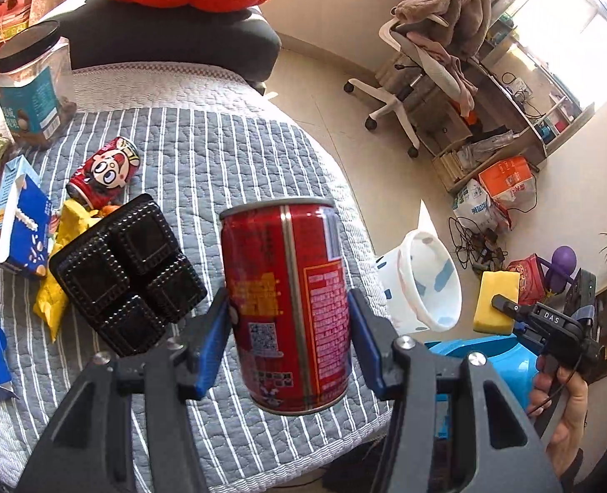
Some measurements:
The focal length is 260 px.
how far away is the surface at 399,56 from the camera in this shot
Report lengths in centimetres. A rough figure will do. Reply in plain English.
Seen from the camera, the surface at 399,56 lies at a depth of 129 centimetres.

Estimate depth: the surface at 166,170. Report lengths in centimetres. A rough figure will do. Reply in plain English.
Looking through the camera, the surface at 166,170 is about 26 centimetres away.

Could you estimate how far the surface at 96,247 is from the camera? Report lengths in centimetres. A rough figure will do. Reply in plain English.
Looking through the camera, the surface at 96,247 is about 13 centimetres away.

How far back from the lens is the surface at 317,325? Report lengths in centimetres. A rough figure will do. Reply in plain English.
From where the picture was taken, the surface at 317,325 is about 9 centimetres away.

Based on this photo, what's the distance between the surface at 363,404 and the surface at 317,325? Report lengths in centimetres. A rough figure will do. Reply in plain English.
The 3D distance between the surface at 363,404 and the surface at 317,325 comes to 25 centimetres.

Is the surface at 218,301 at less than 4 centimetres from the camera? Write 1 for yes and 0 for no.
0

